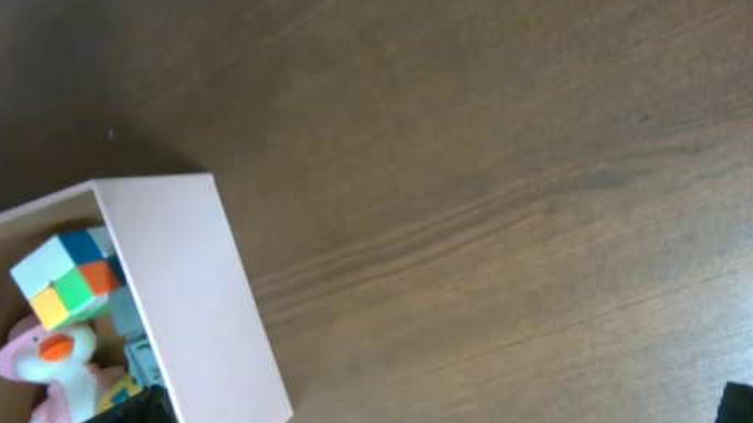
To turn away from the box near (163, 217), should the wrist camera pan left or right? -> Right.
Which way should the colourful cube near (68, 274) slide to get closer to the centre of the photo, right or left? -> Right.
